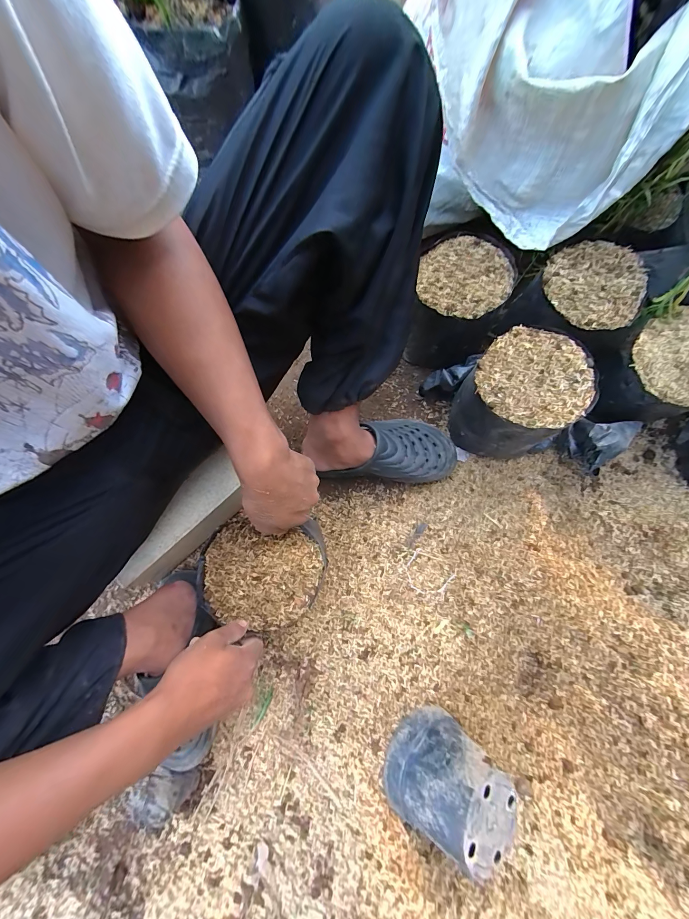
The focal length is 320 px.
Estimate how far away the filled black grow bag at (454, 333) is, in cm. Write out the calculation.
Edges: (475, 224), (451, 366)
Actual span ≈ 25.5 cm
Span in the image = √((475 - 451)² + (366 - 224)²) = 144 px
Depth = focal length × actual span / span in the image = 320 × 25.5 / 144 = 56.7 cm
